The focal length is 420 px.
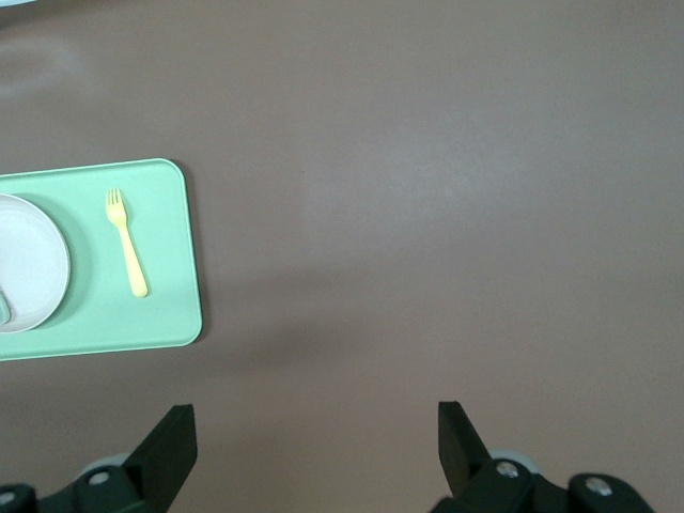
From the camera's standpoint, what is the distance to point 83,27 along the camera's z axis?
1.835 feet

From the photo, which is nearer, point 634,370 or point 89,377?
point 634,370

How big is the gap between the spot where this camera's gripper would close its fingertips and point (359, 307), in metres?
0.42

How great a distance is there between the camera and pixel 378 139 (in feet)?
1.82

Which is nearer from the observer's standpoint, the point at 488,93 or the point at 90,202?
the point at 488,93

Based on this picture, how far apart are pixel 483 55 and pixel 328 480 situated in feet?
2.07

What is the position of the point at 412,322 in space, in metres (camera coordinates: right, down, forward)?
(0.094, 0.089, 0.577)

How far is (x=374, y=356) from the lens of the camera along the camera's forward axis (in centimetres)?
58.4

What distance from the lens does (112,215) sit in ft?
1.89

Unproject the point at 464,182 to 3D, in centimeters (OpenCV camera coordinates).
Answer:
(16.1, -10.2, 55.6)

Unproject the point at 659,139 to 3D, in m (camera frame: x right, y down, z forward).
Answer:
(0.415, -0.156, 0.539)

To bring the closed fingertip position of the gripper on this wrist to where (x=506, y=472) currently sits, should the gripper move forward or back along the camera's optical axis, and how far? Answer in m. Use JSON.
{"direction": "back", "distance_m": 0.063}

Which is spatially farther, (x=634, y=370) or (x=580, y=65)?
(x=634, y=370)

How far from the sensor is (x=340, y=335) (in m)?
0.58

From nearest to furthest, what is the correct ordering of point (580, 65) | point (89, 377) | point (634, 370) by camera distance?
point (580, 65) → point (634, 370) → point (89, 377)

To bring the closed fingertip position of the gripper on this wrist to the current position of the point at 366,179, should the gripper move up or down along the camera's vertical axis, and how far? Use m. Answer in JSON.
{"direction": "up", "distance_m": 0.167}

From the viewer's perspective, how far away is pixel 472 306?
0.57 meters

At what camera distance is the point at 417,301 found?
1.884ft

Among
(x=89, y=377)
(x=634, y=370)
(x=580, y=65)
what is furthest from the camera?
(x=89, y=377)

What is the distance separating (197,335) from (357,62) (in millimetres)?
436

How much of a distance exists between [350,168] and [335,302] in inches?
7.34

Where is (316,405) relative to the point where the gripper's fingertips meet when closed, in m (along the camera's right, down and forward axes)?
(-0.029, 0.153, 0.431)

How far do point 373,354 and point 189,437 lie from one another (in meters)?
0.46

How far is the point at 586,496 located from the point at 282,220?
0.51 metres

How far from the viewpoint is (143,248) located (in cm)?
58.3

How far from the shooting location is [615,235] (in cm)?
55.3

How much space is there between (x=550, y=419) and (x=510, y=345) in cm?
12.3
